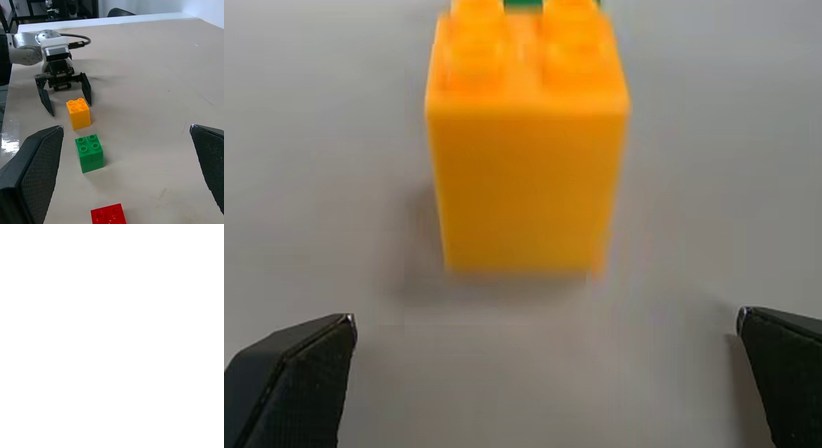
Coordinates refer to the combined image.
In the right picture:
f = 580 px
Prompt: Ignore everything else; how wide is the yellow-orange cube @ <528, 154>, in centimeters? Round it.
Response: 3cm

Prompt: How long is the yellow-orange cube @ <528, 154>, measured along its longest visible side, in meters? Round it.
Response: 0.05m

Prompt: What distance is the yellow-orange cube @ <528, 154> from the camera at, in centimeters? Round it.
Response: 9cm

